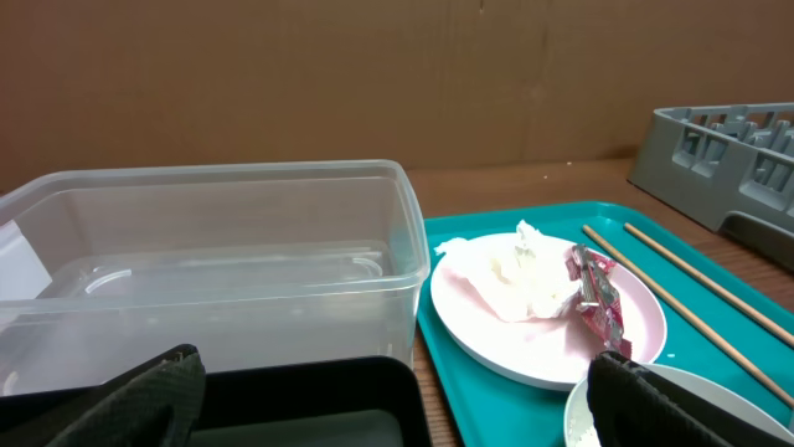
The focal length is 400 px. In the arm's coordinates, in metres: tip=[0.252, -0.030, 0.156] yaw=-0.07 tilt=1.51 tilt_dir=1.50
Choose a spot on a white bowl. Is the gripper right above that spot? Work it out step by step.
White bowl: at (732, 401)
Going straight down, the gripper lands: below the image
Error right in the image: about 0.190 m
Error up in the image: about 0.079 m
Image right, in the arm's axes = (cos(yaw), sin(yaw)) = (cos(-0.07), sin(-0.07)) = (0.998, -0.070)
Image up, in the arm's axes = (-sin(yaw), cos(yaw)) = (0.070, 0.998)
Move = error right * image right + error up * image up = 0.190 * (0.998, -0.070) + 0.079 * (0.070, 0.998) = (0.195, 0.066) m
Goal = tip + move = (0.252, -0.030) + (0.195, 0.066) = (0.447, 0.036) m
Distance to move = sqrt(0.195^2 + 0.066^2) = 0.206 m
Lined up (within 0.02 m)? 0.206 >= 0.02, so no
